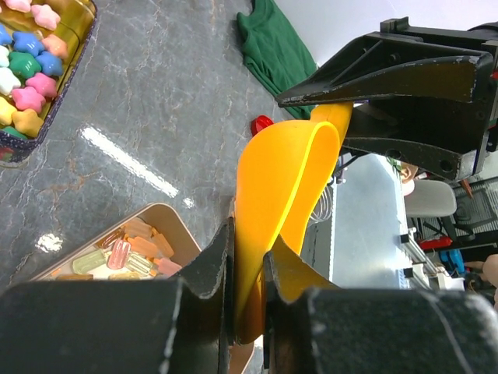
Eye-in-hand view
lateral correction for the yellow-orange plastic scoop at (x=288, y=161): right
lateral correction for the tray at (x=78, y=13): left
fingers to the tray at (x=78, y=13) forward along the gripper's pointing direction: 24.2 cm
